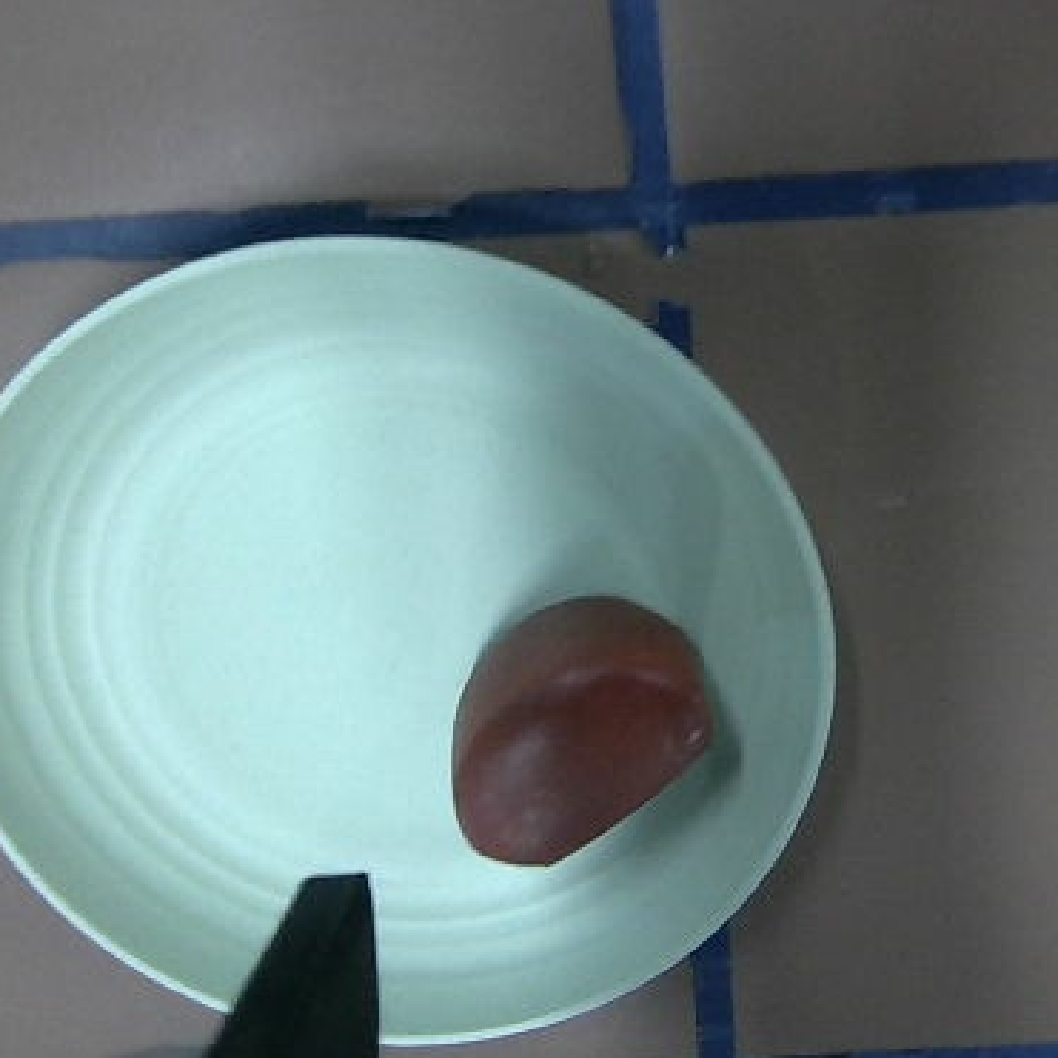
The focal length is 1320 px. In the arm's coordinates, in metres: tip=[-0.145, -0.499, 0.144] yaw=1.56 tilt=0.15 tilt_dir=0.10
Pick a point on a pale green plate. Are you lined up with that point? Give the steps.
Pale green plate: at (243, 526)
Going straight down, the gripper lands at: (712, 518)
Offset right in the picture ≈ -0.109 m
Offset up in the picture ≈ -0.001 m
Picture right, in the arm's axes = (cos(yaw), sin(yaw)) = (cos(1.56), sin(1.56)) = (0.011, 1.000)
Picture up, in the arm's axes = (-sin(yaw), cos(yaw)) = (-1.000, 0.011)
Move = offset right × picture right + offset up × picture up = -0.109 × (0.011, 1.000) + (-0.001) × (-1.000, 0.011) = (0.000, -0.109) m
Goal = tip + move = (-0.145, -0.499) + (0.000, -0.109) = (-0.145, -0.608) m
Distance to move = √(0.000² + (-0.109)²) = 0.109 m
Lined up (within 0.02 m)? 0.109 ≥ 0.02, so no
